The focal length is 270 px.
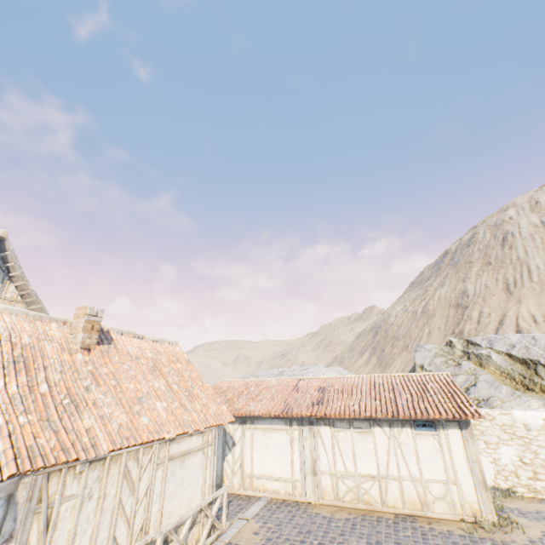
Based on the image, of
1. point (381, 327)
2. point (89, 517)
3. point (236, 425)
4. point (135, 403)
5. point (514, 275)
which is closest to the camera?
point (89, 517)

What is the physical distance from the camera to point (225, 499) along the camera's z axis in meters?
8.52

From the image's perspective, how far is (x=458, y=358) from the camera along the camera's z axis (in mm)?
19578

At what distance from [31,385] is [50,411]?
0.73 metres

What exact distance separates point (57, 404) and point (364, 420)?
994 centimetres

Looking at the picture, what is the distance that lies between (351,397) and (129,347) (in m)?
9.01

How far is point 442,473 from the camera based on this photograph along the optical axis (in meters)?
9.30

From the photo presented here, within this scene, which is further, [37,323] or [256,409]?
[256,409]

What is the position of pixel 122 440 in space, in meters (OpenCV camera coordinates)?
(-3.26, 3.65, 5.91)

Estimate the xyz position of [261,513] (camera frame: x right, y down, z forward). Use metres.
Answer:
(-0.38, 8.48, 9.60)

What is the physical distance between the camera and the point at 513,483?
1078cm

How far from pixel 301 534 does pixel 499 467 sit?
884 cm

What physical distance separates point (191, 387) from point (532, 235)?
65.7 meters

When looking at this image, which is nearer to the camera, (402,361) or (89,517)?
(89,517)

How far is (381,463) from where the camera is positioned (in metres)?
9.98

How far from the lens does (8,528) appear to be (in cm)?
402

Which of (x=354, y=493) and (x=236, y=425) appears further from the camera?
(x=236, y=425)

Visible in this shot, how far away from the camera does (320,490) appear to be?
10320 mm

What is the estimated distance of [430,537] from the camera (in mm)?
7844

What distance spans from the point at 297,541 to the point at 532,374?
15661 millimetres

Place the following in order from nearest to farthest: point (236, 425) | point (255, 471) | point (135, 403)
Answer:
point (135, 403)
point (255, 471)
point (236, 425)

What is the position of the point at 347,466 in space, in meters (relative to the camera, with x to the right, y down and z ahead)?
(2.85, 7.34, 10.32)

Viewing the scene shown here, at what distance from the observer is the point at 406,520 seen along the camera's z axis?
8844 millimetres
